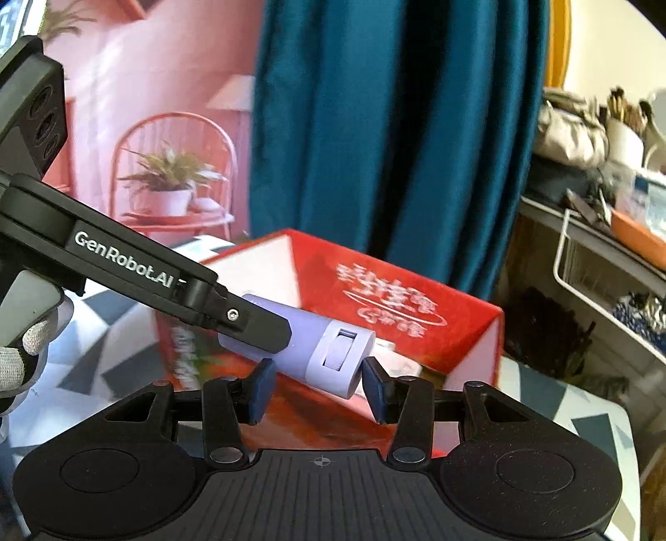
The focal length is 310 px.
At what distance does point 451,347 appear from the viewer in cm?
35.1

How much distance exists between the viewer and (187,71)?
0.69 meters

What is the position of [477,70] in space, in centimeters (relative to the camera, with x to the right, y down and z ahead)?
(21.6, -30.2, 30.4)

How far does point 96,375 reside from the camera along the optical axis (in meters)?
0.30

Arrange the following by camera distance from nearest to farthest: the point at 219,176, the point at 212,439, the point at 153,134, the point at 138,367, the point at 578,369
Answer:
the point at 212,439
the point at 138,367
the point at 578,369
the point at 153,134
the point at 219,176

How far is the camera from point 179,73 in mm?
685

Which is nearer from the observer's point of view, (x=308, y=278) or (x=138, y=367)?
(x=138, y=367)

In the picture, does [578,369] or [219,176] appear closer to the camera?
[578,369]

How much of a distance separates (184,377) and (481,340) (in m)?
0.32

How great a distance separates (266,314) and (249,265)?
249 mm

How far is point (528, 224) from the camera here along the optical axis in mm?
745

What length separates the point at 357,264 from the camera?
1.269 ft

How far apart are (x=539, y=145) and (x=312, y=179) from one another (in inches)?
16.44

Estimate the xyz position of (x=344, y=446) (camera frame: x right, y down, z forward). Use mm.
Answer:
(16, 99, 182)

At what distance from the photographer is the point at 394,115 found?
15.51 inches

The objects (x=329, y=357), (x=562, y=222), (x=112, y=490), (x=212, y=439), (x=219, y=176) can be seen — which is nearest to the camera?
(x=112, y=490)

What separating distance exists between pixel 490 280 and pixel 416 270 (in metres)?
0.14

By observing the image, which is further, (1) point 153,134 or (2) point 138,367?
(1) point 153,134

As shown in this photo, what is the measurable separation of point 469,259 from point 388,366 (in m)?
0.25

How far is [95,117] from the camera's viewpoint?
0.63 meters

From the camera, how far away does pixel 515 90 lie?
324 millimetres

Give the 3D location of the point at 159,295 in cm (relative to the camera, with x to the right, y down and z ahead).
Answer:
(-5.1, 0.1, 9.0)

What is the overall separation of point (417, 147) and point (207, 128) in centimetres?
69.1
